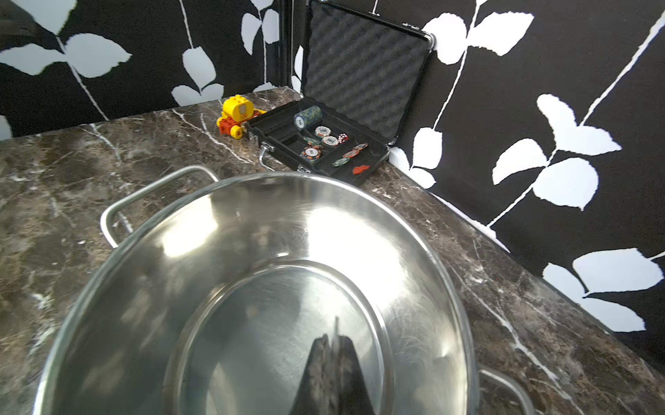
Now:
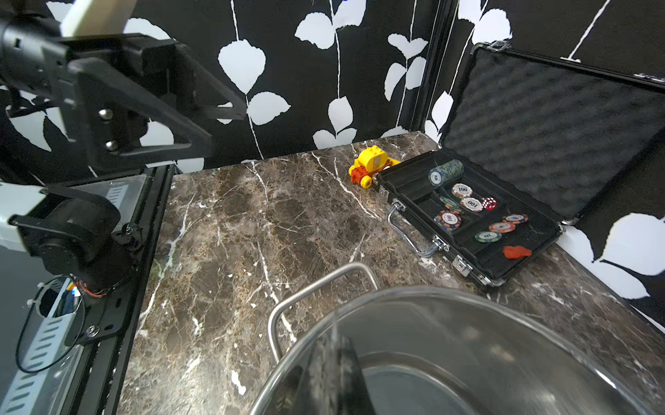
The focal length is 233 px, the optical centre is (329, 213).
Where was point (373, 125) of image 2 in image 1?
[240, 81]
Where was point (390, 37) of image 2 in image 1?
out of view
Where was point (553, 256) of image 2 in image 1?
[386, 169]
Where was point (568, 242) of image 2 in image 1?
[394, 158]
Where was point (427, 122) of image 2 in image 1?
[293, 78]
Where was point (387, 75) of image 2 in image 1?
[242, 26]
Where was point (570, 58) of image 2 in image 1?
[373, 11]
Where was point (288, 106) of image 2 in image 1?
[128, 55]
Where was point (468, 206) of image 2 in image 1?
[327, 142]
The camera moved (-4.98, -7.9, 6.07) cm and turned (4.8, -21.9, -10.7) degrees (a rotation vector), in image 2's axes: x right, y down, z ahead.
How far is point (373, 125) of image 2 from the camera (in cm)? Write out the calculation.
Match in image 1: (240, 81)
Lens distortion: small, but non-square pixels can throw off triangulation
Depth by eye: about 71.9 cm
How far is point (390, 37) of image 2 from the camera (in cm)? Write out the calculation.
Match in image 1: out of view, so can't triangulate
Depth by eye: about 57.9 cm
